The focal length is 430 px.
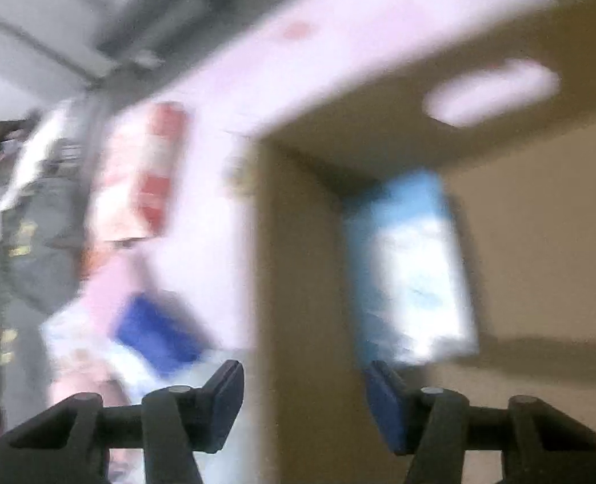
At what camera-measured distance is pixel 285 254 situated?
0.254 metres

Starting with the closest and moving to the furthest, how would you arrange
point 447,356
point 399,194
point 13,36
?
point 447,356 < point 399,194 < point 13,36

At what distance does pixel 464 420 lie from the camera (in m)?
0.076

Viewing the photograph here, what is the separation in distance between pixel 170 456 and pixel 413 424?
0.174 feet

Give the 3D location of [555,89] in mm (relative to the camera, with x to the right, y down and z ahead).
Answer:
(170, -106, 234)

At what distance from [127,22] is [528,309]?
73.36 inches

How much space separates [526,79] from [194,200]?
0.367m

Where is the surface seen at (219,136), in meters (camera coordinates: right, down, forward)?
(-0.095, -0.130, 0.503)

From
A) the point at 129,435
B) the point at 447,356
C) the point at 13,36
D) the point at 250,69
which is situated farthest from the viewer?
the point at 13,36

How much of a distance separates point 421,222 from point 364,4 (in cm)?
31.1

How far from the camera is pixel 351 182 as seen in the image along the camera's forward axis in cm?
32.3

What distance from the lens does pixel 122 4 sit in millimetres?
1867

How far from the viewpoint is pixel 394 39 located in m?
0.396

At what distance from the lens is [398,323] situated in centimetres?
27.4

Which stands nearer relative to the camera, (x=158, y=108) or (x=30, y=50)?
(x=158, y=108)

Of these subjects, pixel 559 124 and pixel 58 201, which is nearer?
pixel 559 124

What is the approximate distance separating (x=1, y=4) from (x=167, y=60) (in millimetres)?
1267

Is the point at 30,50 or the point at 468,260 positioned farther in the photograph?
the point at 30,50

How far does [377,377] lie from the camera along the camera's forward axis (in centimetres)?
11.0

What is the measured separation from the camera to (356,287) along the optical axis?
302 millimetres

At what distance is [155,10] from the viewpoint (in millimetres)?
1502

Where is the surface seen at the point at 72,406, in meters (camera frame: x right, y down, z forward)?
(-0.048, 0.034, 0.077)

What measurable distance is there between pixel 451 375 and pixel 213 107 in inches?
17.71
